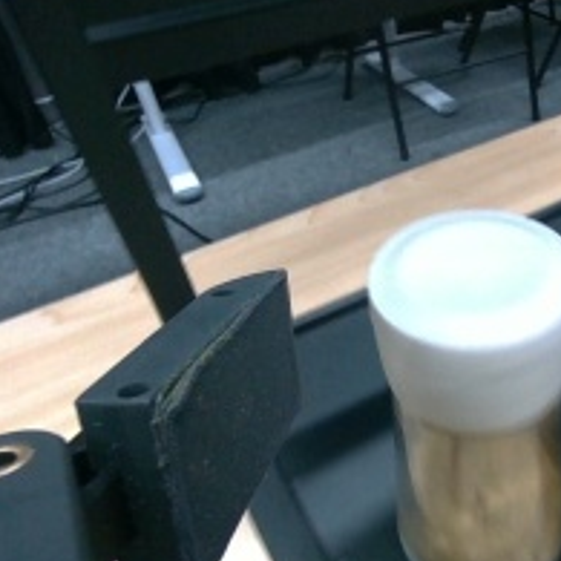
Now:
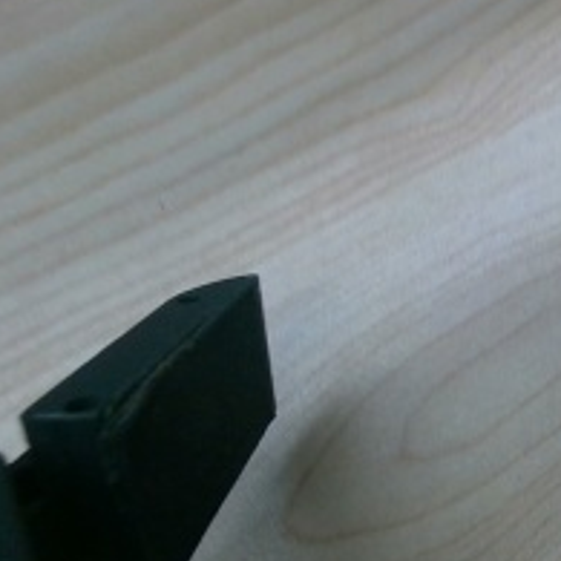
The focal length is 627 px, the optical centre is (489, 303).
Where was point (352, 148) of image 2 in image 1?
out of view
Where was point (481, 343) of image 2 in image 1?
out of view
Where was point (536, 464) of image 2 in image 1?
out of view
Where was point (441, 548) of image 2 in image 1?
out of view
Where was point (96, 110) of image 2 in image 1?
out of view
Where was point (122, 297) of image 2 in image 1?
out of view
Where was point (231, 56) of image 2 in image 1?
out of view
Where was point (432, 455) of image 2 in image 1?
out of view
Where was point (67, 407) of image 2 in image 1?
on the gripper
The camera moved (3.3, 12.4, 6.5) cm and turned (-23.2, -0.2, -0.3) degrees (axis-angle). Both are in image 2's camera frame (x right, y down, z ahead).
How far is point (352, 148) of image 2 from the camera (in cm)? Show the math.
In image 1: out of view, so can't triangulate
Depth ≈ 14.3 cm
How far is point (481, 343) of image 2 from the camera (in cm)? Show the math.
In image 1: out of view, so can't triangulate
Depth ≈ 12.2 cm
